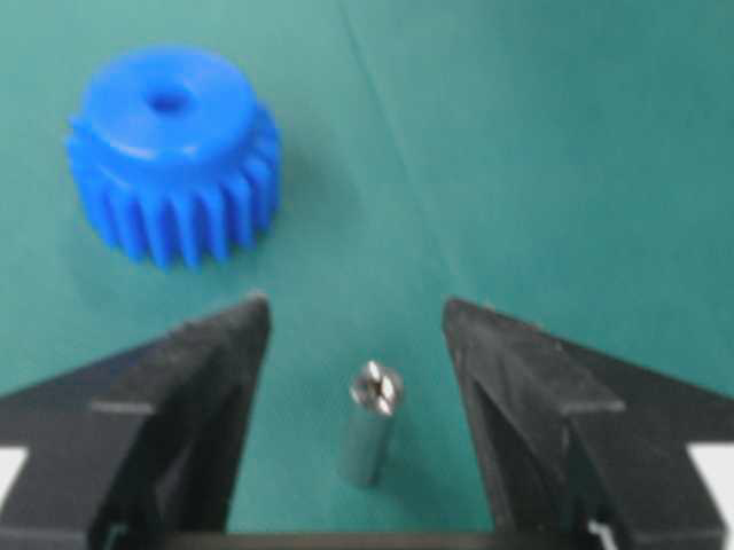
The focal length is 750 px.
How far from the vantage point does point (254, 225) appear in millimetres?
245

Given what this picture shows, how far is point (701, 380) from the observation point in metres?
0.236

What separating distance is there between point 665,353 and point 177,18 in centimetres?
23.5

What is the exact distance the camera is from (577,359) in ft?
0.355

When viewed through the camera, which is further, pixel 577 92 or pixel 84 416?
pixel 577 92

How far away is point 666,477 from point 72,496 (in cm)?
6.2

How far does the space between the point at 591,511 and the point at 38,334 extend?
183 millimetres

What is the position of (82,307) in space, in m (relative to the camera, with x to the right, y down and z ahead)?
(-0.085, 0.007, 0.227)

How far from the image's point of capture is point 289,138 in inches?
11.06

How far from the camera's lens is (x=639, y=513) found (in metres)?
0.078

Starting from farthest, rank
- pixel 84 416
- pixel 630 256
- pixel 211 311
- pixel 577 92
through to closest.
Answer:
pixel 577 92
pixel 630 256
pixel 211 311
pixel 84 416

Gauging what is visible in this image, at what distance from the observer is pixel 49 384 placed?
96 millimetres

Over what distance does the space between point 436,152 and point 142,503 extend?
219mm

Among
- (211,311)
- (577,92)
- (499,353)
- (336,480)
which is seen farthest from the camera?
(577,92)

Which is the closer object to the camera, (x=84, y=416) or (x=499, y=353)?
(x=84, y=416)

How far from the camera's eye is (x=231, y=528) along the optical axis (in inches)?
7.59

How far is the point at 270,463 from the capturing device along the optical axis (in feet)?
0.670

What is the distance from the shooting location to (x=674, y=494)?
0.078 m

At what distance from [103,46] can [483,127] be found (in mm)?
157

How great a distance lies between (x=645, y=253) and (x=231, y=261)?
0.476ft

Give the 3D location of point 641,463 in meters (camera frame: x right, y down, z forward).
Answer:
(0.030, 0.019, 0.079)

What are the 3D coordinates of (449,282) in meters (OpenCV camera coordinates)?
(0.029, -0.001, 0.248)

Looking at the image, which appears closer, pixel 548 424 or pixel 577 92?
pixel 548 424
